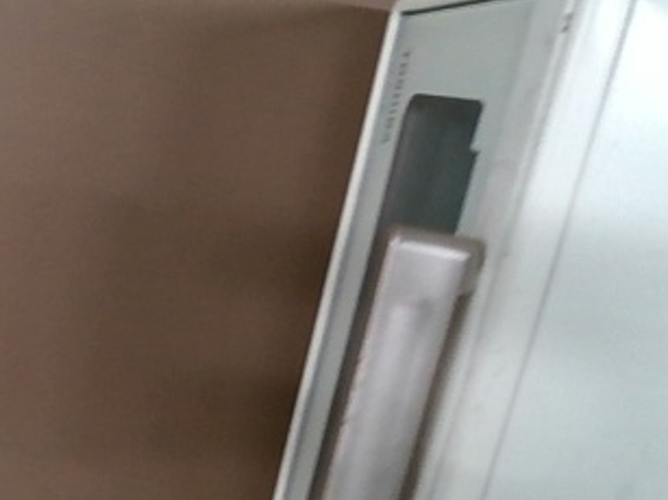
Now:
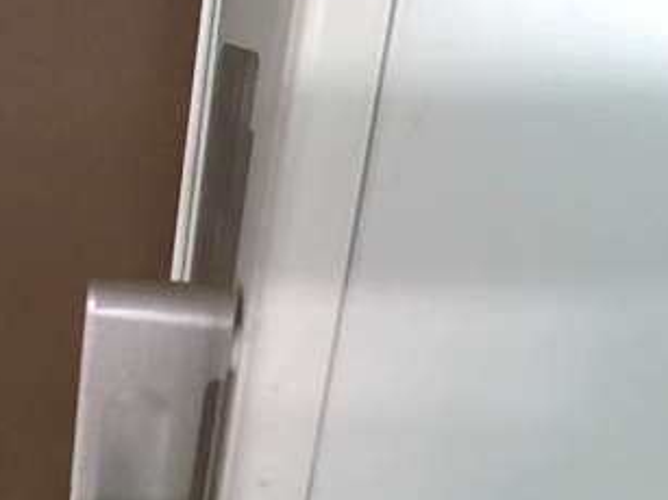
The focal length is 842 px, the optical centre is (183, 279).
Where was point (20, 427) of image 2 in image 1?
[184, 385]
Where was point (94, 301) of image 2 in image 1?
[399, 238]
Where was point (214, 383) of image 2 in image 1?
[462, 296]
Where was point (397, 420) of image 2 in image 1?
[584, 318]
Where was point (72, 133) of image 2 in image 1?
[257, 153]
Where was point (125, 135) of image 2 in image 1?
[297, 158]
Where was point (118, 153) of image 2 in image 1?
[290, 171]
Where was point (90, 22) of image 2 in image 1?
[281, 71]
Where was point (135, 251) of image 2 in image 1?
[294, 249]
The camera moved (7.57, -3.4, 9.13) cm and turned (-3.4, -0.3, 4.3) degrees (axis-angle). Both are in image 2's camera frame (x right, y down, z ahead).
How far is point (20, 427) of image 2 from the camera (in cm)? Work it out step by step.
Same point in image 1: (184, 385)
Lens distortion: small
With the camera's turn undone = (184, 385) rotated by (3.4, 0.3, -4.3) degrees = (194, 334)
Parallax in x = 194 - 20 = 174 px
Pixels from centre = 194 - 183 = 11 px
Depth = (focal length * move right - pixels from centre * move ahead) / parallax = (842 * 7.57 - 11 * 9.13) / 174 = (6373.94 - 100.43) / 174 = 6273.51 / 174 = 36.1 cm
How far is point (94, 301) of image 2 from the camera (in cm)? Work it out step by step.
Same point in image 1: (399, 238)
Lens distortion: small
With the camera's turn undone = (399, 238) rotated by (3.4, 0.3, -4.3) degrees = (399, 171)
Parallax in x = 399 - 94 = 305 px
Pixels from centre = 399 - 183 = 216 px
Depth = (focal length * move right - pixels from centre * move ahead) / parallax = (842 * 7.57 - 216 * 9.13) / 305 = (6373.94 - 1972.08) / 305 = 4401.86 / 305 = 14.4 cm
